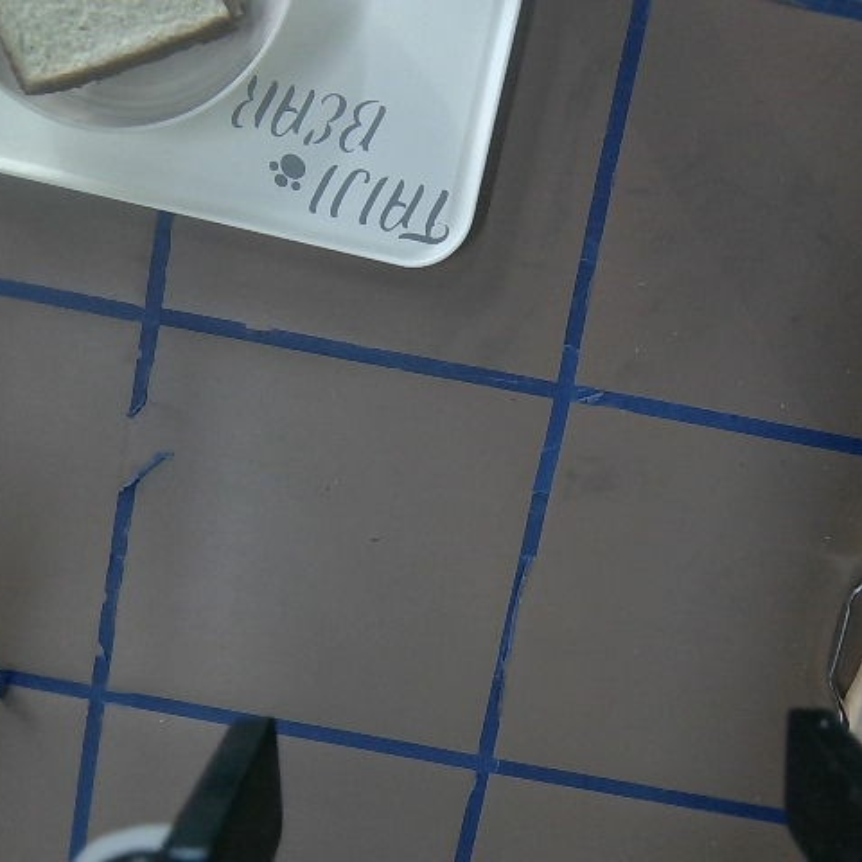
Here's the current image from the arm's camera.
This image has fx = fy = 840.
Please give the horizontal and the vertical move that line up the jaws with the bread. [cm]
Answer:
22.0 cm left and 22.5 cm up
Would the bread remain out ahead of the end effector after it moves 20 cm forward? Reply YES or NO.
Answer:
YES
